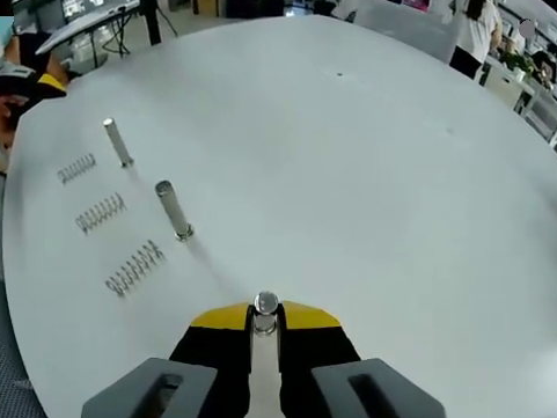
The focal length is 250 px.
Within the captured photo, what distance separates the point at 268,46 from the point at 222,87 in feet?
0.80

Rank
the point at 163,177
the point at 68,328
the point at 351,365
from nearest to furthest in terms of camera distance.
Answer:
the point at 351,365 → the point at 68,328 → the point at 163,177

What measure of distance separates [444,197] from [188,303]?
0.28 m

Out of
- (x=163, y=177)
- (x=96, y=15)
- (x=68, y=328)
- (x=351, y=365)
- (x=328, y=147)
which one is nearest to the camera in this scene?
(x=351, y=365)

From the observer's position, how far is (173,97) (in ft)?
1.04

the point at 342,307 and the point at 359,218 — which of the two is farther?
the point at 359,218

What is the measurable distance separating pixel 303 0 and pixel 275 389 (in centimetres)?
559.2

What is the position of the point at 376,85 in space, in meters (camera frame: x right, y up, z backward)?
(0.189, 0.227, -0.391)

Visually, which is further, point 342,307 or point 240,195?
point 240,195

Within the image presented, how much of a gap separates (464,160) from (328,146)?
22.5 centimetres

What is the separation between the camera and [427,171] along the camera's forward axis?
257 mm

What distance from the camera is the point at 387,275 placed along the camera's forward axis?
180 millimetres

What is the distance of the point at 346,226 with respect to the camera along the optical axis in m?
0.20

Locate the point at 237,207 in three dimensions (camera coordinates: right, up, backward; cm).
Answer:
(-3.5, 0.1, -20.9)

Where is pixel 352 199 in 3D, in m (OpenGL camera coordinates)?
(0.069, 0.008, -0.223)

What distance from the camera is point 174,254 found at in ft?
0.58

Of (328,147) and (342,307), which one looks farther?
(328,147)

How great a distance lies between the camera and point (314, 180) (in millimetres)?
234

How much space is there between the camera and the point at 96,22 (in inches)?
11.68

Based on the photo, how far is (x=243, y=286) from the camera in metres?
0.17

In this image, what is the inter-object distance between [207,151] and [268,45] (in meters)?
0.40

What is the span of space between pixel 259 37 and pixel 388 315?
66.2 cm

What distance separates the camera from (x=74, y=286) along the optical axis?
0.479ft
